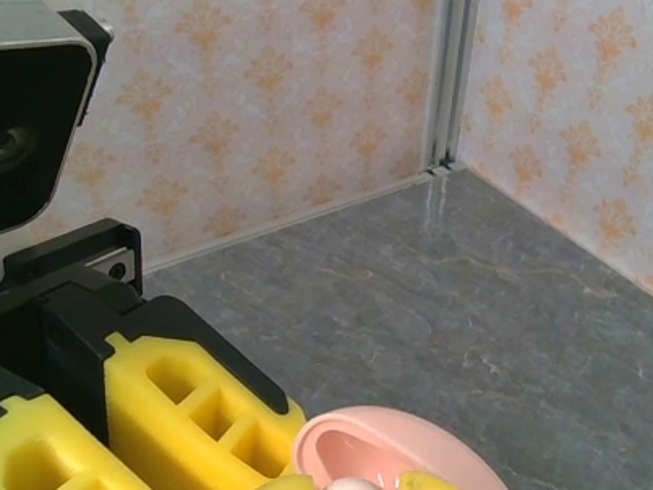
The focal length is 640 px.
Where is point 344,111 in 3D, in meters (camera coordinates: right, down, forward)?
(0.024, -0.171, 0.821)

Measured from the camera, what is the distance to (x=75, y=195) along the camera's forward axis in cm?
69.7

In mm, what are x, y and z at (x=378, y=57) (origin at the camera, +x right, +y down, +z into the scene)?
(66, -235, 805)

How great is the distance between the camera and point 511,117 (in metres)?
0.81

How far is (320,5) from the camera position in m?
0.73

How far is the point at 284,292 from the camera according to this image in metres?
0.66

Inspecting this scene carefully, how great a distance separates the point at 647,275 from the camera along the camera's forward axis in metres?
0.68

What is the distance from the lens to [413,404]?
54.2 centimetres

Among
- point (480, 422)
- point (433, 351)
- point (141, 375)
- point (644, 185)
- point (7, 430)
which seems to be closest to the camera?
point (7, 430)

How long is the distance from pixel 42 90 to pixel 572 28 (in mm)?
696

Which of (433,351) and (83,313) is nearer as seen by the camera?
(83,313)

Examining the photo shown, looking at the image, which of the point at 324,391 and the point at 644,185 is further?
the point at 644,185

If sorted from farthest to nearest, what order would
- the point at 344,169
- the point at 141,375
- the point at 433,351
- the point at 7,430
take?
the point at 344,169, the point at 433,351, the point at 141,375, the point at 7,430

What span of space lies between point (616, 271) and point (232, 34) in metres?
0.49

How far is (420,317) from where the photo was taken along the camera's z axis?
630 millimetres

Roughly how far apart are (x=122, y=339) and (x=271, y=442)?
0.123 ft

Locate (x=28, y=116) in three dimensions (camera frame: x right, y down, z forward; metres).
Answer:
(-0.047, -0.020, 0.104)

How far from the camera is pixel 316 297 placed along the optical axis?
2.147ft

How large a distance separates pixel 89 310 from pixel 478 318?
533mm

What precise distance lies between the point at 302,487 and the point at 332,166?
79.0 cm

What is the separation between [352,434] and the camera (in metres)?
0.11

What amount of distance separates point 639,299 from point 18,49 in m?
0.68
